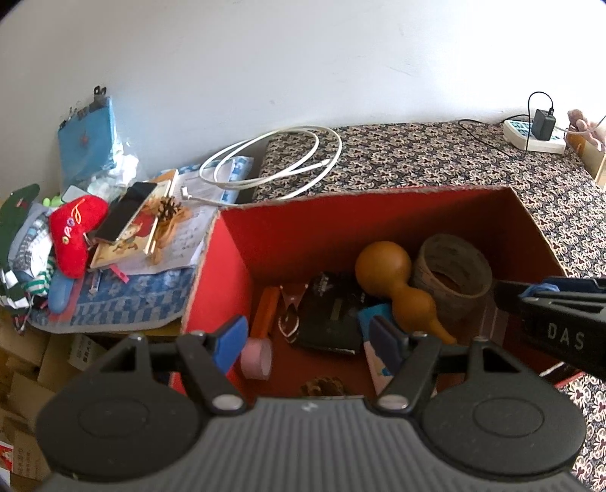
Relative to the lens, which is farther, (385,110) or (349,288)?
(385,110)

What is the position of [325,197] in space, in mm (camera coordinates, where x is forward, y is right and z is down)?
(240, 12, -46)

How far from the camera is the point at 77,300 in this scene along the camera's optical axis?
0.38 m

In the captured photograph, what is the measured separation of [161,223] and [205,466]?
487 mm

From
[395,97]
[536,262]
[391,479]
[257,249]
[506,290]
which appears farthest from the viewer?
[395,97]

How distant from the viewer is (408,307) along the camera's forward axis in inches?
8.99

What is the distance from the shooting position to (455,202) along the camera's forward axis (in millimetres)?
239

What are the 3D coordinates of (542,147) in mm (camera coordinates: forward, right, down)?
(444, 525, -237)

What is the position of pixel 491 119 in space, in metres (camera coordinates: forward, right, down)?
(0.556, 0.460, -0.340)

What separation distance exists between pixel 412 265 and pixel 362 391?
13.2cm

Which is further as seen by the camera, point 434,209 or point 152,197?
point 152,197

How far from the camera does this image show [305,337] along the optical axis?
26.7 cm

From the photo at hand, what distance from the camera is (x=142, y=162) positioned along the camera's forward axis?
625 mm

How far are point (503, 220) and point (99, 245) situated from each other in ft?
2.07

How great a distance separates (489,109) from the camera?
538 mm

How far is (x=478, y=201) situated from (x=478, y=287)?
0.09m

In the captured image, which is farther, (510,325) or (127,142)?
(127,142)

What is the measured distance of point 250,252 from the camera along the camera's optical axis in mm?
290

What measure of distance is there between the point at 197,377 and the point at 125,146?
728mm

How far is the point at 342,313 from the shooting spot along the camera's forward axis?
277 mm

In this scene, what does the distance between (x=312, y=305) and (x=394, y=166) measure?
0.31 m

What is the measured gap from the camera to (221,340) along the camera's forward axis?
0.10 meters

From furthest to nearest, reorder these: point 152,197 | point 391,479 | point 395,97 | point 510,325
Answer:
point 395,97 > point 152,197 > point 510,325 > point 391,479
